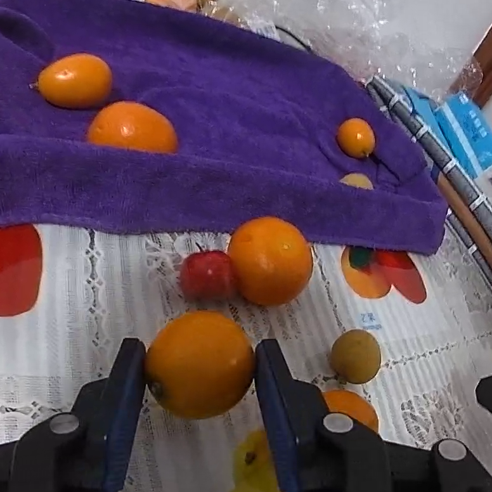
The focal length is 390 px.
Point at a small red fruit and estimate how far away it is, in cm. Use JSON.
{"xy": [205, 273], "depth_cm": 15.6}
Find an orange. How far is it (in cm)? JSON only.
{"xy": [198, 364], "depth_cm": 10.9}
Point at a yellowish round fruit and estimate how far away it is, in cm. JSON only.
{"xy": [356, 354], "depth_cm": 16.1}
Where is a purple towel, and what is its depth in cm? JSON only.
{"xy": [248, 118], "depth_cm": 26.8}
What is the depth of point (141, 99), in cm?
23.1
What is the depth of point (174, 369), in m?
0.110
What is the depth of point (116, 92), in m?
0.227
